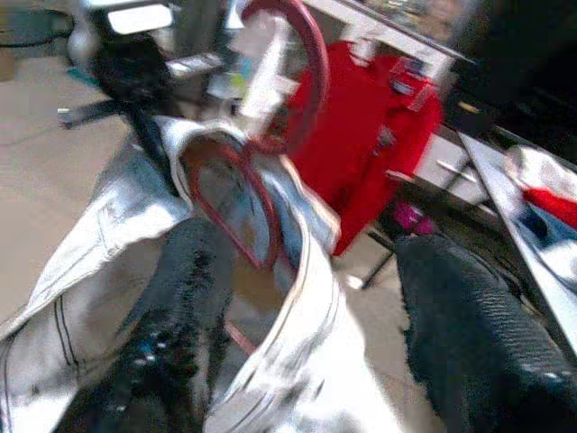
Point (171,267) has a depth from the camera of 2.9 inches.
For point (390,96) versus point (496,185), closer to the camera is point (496,185).
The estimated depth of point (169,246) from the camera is 3.3 inches.
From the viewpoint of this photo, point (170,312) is 2.4 inches away.
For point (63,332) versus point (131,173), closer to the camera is point (63,332).
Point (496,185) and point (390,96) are 15.3 inches apart.
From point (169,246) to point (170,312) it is 1.0 inches.
